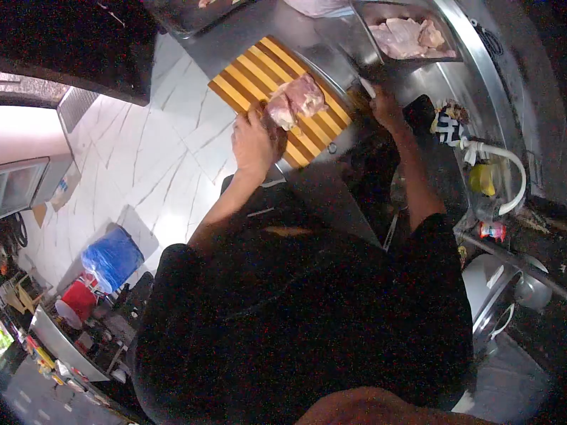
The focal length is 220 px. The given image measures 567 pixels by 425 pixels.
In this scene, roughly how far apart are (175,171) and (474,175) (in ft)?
5.17

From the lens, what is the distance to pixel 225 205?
0.36 m

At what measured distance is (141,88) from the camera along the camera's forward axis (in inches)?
40.78

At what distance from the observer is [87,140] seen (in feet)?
3.63

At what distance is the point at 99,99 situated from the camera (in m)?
0.99

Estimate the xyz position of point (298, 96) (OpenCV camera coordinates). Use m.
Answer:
(0.034, -0.250, 0.420)

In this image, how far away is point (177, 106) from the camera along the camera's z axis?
1.12 meters

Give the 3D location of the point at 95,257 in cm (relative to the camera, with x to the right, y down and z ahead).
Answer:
(-116.3, 29.3, 95.3)

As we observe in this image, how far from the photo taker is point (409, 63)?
469 mm

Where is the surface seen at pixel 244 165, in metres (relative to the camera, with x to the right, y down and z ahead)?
(-0.067, -0.082, 0.367)

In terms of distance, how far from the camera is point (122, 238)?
1256 mm

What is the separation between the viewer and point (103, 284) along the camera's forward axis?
959mm

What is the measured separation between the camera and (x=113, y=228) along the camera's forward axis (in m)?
1.24
